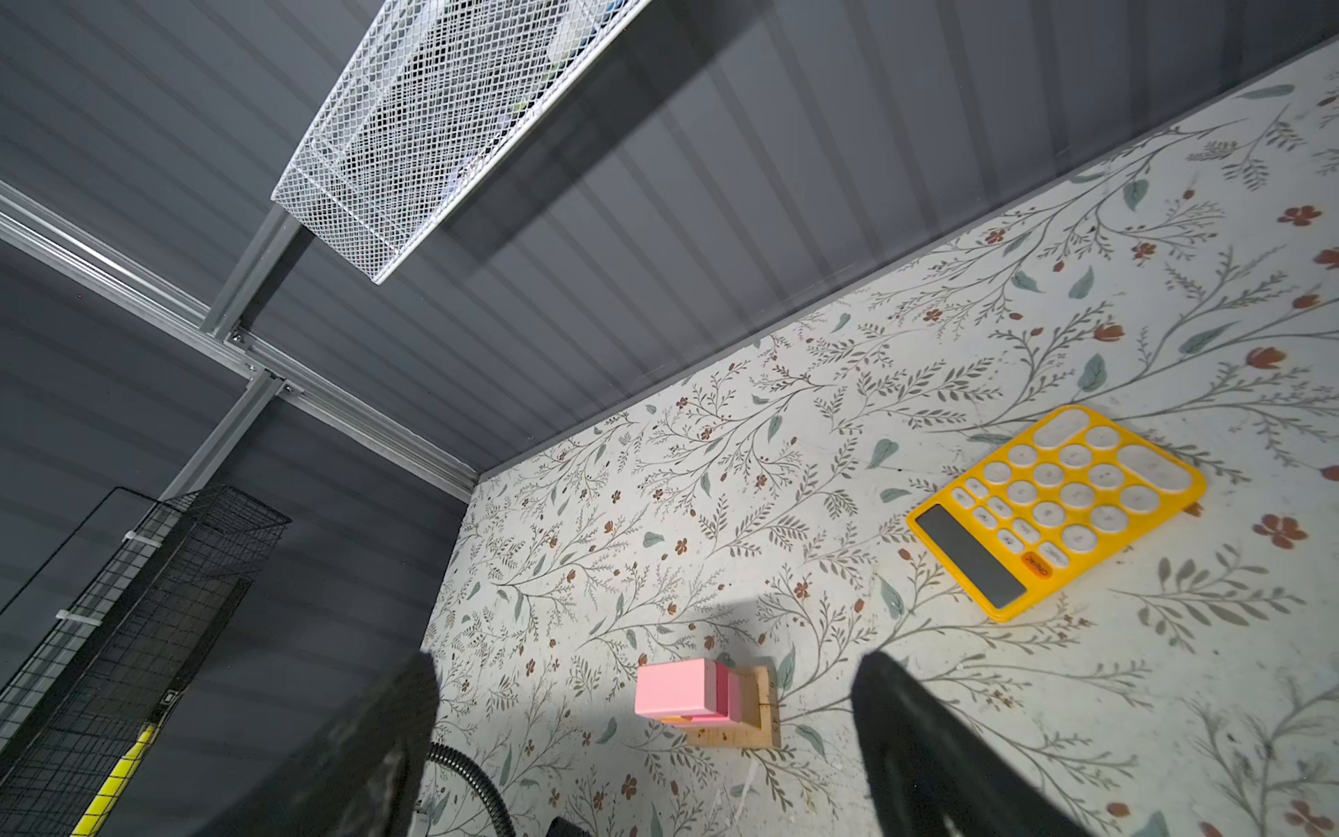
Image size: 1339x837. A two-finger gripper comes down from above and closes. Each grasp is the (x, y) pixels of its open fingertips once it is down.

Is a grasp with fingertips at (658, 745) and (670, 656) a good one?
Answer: Yes

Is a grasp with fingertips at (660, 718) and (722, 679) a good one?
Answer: No

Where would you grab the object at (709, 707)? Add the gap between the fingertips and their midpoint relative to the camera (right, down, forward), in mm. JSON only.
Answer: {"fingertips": [[696, 755], [701, 646]], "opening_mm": 65, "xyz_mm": [39, 196, 340]}

